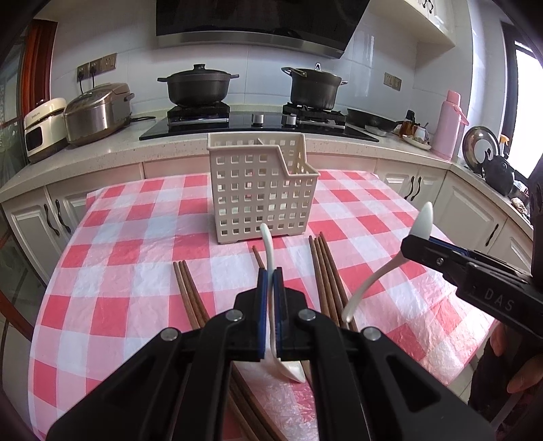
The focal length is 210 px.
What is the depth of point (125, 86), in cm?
56.0
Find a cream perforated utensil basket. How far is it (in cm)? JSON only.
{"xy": [263, 178], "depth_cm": 25.9}
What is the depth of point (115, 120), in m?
0.56
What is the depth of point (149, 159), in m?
0.43
